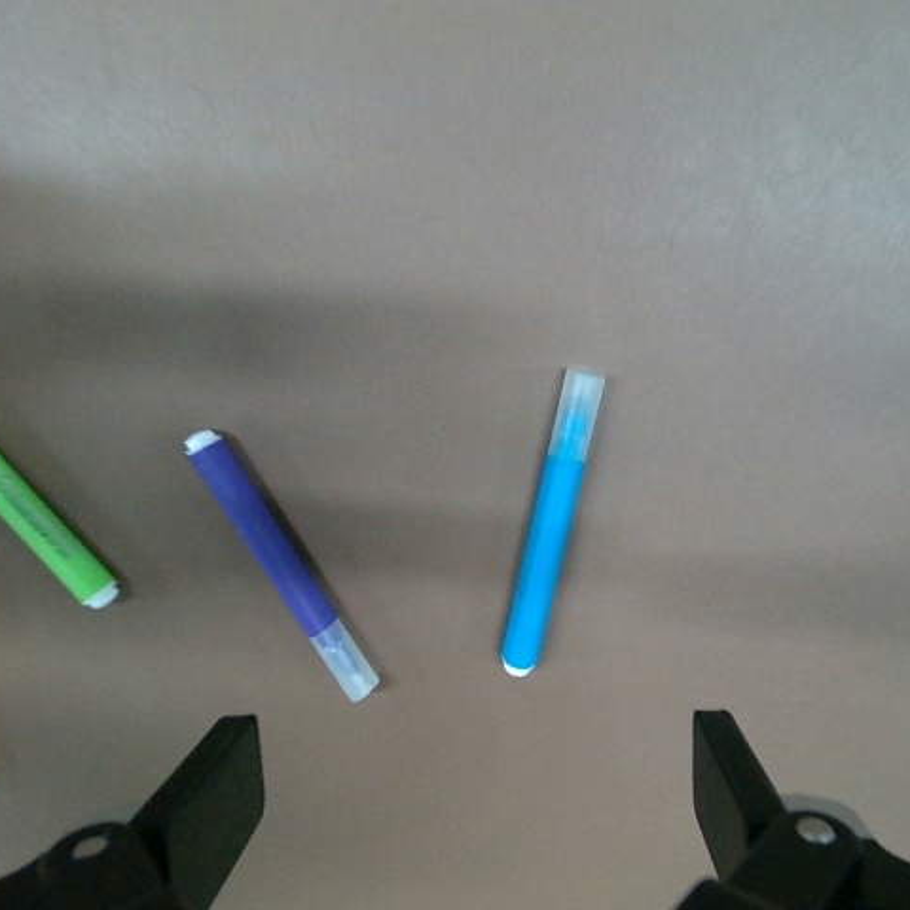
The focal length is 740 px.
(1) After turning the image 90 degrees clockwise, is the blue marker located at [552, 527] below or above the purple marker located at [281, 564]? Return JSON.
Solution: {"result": "below"}
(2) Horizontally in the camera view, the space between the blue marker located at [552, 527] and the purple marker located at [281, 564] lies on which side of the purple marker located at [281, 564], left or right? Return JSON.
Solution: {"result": "right"}
